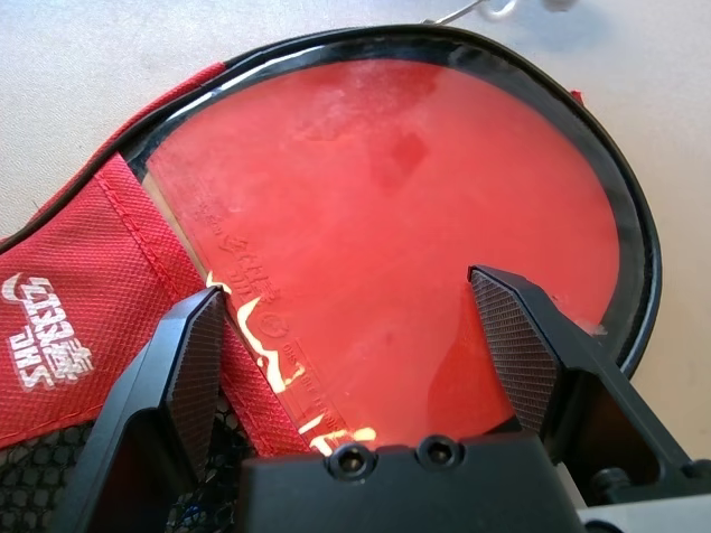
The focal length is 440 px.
Q1. How far does the spot at (479, 389) lie from the point of view of this shot (centimeters)? Spell it out.
A1. twelve centimetres

Q2. Guess how far the spot at (432, 222) is from the lens. Answer in centimeters. Spell it out.
A2. fourteen centimetres

Q3. Would the ping-pong paddle at (379, 222) be more than 30 centimetres from the camera in this shot?
A3. nope

Q4. Report the point-to-point distance between the spot at (327, 503) and the ping-pong paddle at (379, 222). Answer in centimeters. Spell it out.
A4. ten centimetres

